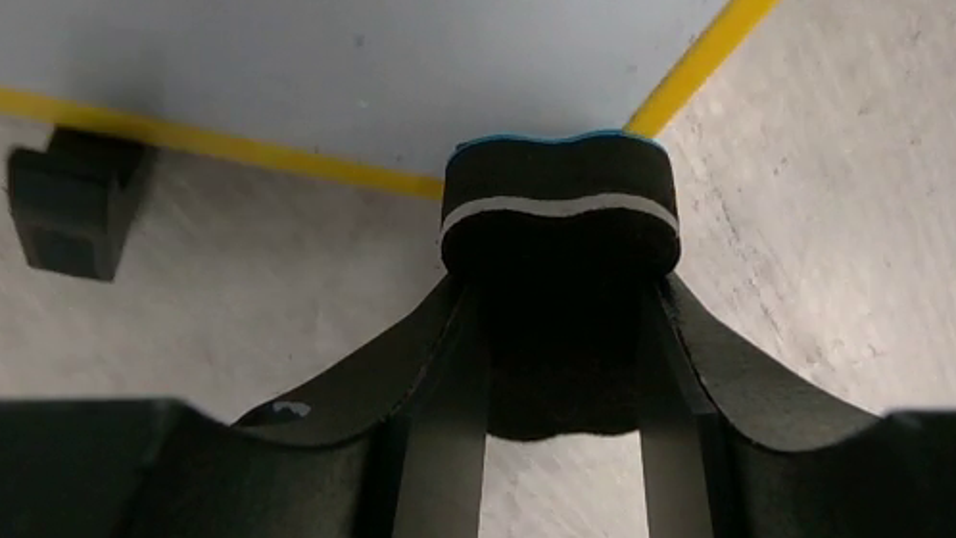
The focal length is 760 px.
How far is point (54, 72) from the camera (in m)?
0.122
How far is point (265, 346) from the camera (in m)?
0.151
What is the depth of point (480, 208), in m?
0.122
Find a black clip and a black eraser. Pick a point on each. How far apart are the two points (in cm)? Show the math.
Black clip: pixel (73, 204), depth ≈ 11.4 cm
Black eraser: pixel (559, 212), depth ≈ 12.0 cm
Offset across the image ≈ 7.4 cm
Depth offset = 12.0 - 11.4 = 0.6 cm
Total distance = √(offset across the image² + depth offset²) = √(7.4² + 0.6²) = 7.4 cm
